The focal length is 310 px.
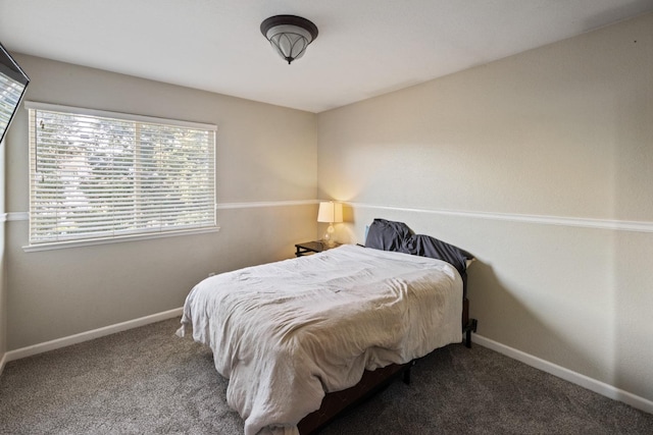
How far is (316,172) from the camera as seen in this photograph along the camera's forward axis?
4.50 metres

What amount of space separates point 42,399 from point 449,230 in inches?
133

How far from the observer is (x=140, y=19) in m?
1.99

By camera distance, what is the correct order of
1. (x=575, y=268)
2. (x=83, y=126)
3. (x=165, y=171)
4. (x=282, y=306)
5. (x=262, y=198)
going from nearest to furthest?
1. (x=282, y=306)
2. (x=575, y=268)
3. (x=83, y=126)
4. (x=165, y=171)
5. (x=262, y=198)

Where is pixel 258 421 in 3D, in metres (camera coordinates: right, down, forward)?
(-0.31, 0.94, 1.41)

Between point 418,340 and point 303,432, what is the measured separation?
3.08 feet

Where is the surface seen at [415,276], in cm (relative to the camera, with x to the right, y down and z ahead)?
(70, 46, 238)

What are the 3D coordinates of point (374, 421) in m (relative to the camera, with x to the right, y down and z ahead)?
(0.29, 1.22, 1.83)

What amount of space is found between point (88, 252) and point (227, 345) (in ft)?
6.24

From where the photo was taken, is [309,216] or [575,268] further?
[309,216]

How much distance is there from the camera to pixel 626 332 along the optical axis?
6.66 feet

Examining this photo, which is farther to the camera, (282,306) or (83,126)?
(83,126)

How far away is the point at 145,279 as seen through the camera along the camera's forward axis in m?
3.10

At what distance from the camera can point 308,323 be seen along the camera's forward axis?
1657 millimetres

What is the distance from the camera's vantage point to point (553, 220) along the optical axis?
7.61 feet

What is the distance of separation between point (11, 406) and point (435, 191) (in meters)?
3.60

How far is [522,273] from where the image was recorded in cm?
250

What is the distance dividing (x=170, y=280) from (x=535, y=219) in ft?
11.4

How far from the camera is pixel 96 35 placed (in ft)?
7.15

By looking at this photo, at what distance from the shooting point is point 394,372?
208 centimetres

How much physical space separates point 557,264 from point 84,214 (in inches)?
156

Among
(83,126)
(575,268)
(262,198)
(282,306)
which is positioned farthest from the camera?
(262,198)

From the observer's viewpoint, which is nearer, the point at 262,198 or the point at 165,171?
the point at 165,171
